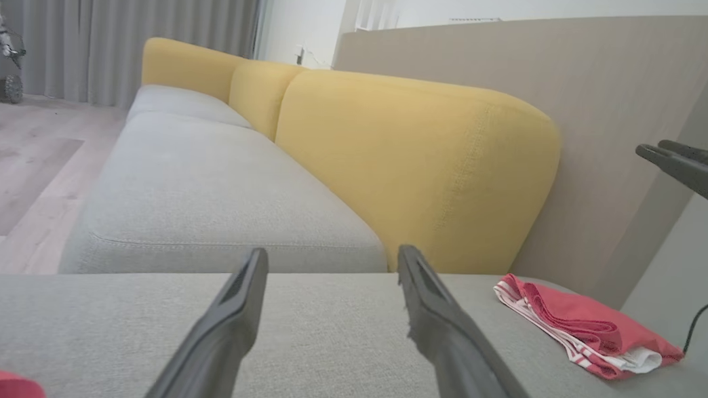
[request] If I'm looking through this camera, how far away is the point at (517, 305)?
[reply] 18.3 inches
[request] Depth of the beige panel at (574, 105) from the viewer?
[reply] 30.6 inches
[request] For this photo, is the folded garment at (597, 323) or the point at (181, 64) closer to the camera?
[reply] the folded garment at (597, 323)
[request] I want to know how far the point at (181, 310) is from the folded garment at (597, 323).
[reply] 18.0 inches
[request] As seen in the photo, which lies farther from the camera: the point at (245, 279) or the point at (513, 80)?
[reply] the point at (513, 80)
